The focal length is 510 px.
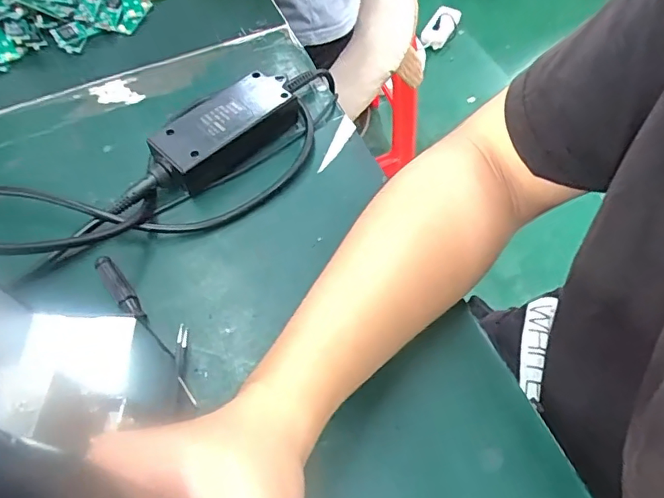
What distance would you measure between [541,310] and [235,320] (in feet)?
1.001

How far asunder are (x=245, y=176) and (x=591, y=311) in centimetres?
26.4

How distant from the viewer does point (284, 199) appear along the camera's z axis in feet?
1.314

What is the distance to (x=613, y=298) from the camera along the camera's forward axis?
28.4 cm

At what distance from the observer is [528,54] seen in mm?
1673

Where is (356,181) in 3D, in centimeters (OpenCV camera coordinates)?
(1.9, -5.5, 41.3)

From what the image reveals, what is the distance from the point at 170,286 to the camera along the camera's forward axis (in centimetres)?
36.8

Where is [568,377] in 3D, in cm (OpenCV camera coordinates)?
(15.3, 8.3, 33.5)

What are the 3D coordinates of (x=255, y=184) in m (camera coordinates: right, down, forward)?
(-0.061, -0.052, 0.404)

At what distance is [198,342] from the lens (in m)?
0.345

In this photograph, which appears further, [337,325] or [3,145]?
[3,145]

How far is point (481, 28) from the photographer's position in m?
1.631

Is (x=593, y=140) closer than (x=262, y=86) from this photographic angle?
Yes

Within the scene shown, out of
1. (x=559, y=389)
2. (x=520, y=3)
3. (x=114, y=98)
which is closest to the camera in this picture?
(x=559, y=389)

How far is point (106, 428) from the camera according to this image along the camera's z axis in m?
0.250

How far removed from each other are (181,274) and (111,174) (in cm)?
13.6

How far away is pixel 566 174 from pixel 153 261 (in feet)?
0.938

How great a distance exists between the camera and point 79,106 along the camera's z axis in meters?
0.454

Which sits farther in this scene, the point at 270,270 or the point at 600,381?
the point at 270,270

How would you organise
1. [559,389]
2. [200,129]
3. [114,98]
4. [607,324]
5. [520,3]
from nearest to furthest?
1. [607,324]
2. [559,389]
3. [200,129]
4. [114,98]
5. [520,3]

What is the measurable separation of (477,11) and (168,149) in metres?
1.561

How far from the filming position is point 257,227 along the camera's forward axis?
0.386 metres

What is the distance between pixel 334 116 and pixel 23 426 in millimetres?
324
